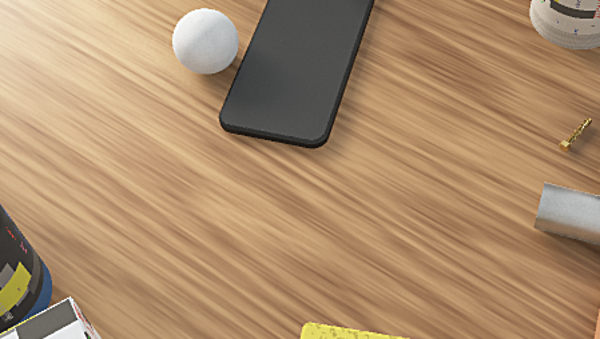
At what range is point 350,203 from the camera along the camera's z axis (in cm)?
52.5

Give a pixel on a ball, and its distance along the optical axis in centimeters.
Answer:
(205, 42), 55.4 centimeters

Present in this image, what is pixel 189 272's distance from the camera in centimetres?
51.1

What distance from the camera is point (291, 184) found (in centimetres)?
53.6

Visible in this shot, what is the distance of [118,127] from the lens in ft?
1.875

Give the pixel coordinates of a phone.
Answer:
[300,56]
